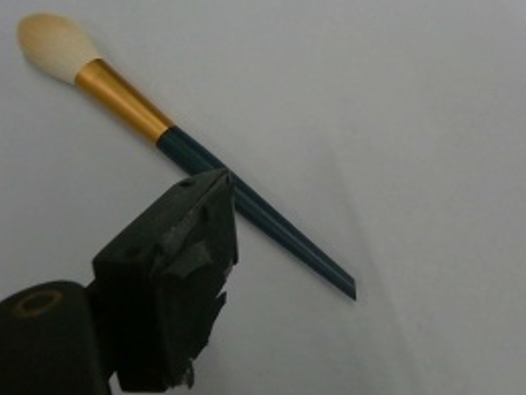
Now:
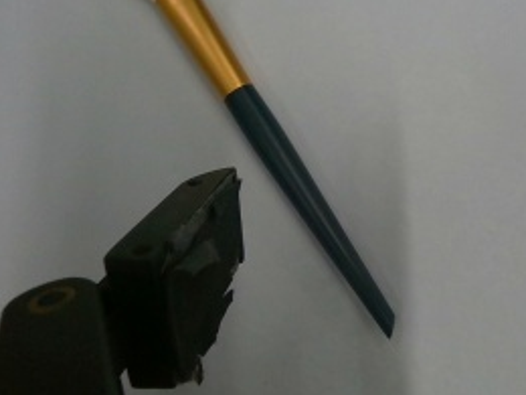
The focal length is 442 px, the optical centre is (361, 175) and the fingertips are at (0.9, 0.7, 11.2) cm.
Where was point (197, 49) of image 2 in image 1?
[120, 110]
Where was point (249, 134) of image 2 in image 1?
[185, 166]
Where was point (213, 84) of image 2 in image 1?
[141, 133]
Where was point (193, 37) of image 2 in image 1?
[114, 102]
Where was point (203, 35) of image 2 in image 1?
[123, 98]
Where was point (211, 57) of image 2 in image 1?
[135, 113]
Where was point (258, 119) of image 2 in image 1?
[191, 153]
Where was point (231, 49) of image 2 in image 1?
[152, 103]
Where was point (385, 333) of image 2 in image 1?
[352, 297]
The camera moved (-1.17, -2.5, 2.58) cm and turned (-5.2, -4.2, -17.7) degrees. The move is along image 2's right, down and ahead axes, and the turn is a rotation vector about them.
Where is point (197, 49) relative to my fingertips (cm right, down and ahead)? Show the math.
Match in image 1: (120, 110)
Lens distortion: small
Corrected for the turn = (120, 110) rotated by (5.2, 4.2, 17.7) degrees = (191, 7)
Disparity in y = 7 − 49 = -42 px
Pixels from centre = 7 − 175 = -168 px
Depth = (focal length × move down − pixels from centre × move ahead) ÷ disparity = (442 × (-2.5) − (-168) × 2.58) ÷ (-42) = (-1105 − (-433.44)) ÷ (-42) = -671.56 ÷ (-42) = 16.0 cm
Right of the camera = (x − centre x) × depth ÷ focal length = (197 − 361) × 16.0 ÷ 442 = -5.9 cm
Down from the camera = (y − centre y) × depth ÷ focal length = (49 − 175) × 16.0 ÷ 442 = -4.6 cm
Offset = (right, down, depth) − fingertips = (-5.9, -4.6, 16.0) − (0.9, 0.7, 11.2) = (-6.8, -5.3, 4.8) cm
Between the fingers? no
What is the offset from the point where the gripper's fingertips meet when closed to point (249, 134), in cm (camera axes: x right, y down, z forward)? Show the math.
Match in image 1: (185, 166)
Lens distortion: small
Corrected for the turn = (185, 166) rotated by (5.2, 4.2, 17.7) degrees = (236, 79)
Disparity in y = 79 − 134 = -55 px
Pixels from centre = 79 − 175 = -96 px
Depth = (focal length × move down − pixels from centre × move ahead) ÷ disparity = (442 × (-2.5) − (-96) × 2.58) ÷ (-55) = (-1105 − (-247.68)) ÷ (-55) = -857.32 ÷ (-55) = 15.6 cm
Right of the camera = (x − centre x) × depth ÷ focal length = (249 − 361) × 15.6 ÷ 442 = -4.0 cm
Down from the camera = (y − centre y) × depth ÷ focal length = (134 − 175) × 15.6 ÷ 442 = -1.4 cm
Offset = (right, down, depth) − fingertips = (-4.0, -1.4, 15.6) − (0.9, 0.7, 11.2) = (-4.9, -2.1, 4.4) cm
Between the fingers? no
